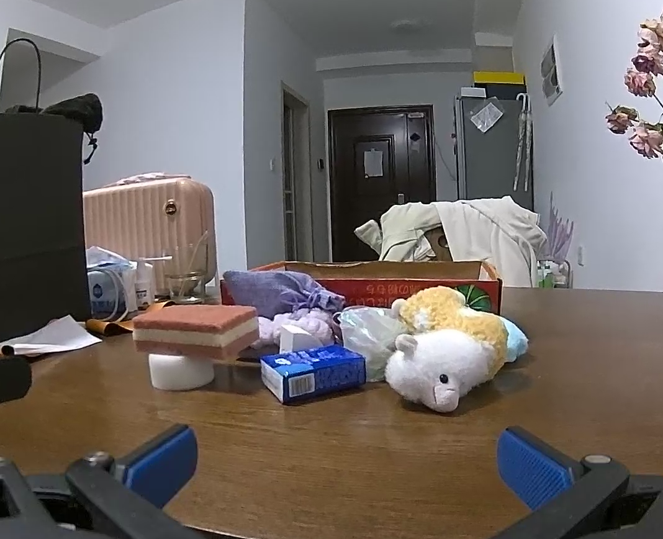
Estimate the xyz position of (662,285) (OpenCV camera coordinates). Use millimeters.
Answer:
(930, 20, 1061)

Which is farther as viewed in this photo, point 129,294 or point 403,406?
point 129,294

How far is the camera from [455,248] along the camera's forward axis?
1.375 m

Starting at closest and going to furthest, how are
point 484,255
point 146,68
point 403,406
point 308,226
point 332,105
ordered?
point 403,406
point 484,255
point 146,68
point 308,226
point 332,105

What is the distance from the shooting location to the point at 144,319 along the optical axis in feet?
1.262

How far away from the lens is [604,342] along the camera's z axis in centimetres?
45.8

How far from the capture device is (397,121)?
4843 millimetres

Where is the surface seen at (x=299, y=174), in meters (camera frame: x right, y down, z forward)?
(-0.310, -0.922, 4.398)

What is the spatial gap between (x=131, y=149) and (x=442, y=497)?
3.543 meters

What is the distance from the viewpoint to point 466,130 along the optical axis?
3.111 m

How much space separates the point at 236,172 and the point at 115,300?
2.440 metres

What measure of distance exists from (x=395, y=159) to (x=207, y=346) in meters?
4.772

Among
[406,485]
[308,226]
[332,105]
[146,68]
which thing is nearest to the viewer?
[406,485]

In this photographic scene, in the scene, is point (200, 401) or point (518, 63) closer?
point (200, 401)

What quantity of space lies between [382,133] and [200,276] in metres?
4.393

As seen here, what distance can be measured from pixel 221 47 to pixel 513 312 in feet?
10.022

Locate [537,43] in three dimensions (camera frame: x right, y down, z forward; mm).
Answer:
(1276, -1481, 2484)

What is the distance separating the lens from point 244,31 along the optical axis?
294.8 cm

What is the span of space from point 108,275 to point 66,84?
141.92 inches

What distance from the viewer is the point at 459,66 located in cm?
448.0

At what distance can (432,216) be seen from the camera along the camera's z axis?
1.419m

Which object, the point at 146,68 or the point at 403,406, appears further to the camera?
the point at 146,68

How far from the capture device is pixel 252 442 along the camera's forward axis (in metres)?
0.279
